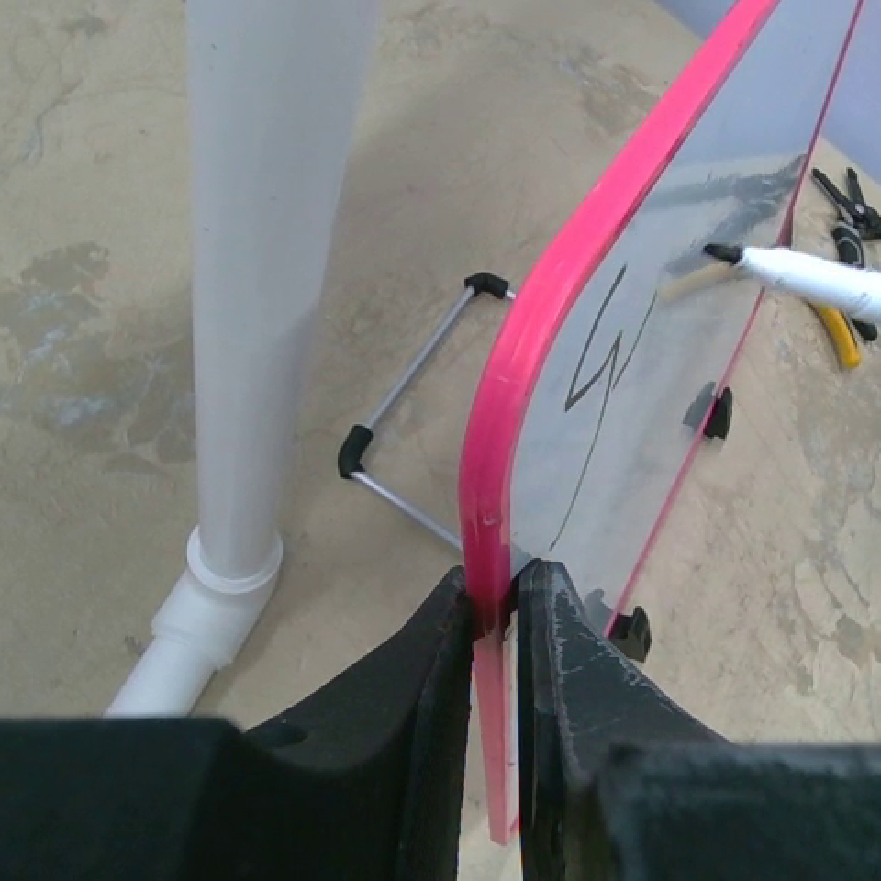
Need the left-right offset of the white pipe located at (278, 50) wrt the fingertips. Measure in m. left by 0.030 m
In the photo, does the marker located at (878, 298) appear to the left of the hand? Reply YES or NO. NO
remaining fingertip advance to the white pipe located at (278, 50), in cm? 3.3 cm
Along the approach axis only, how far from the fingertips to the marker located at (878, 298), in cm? 4.5 cm
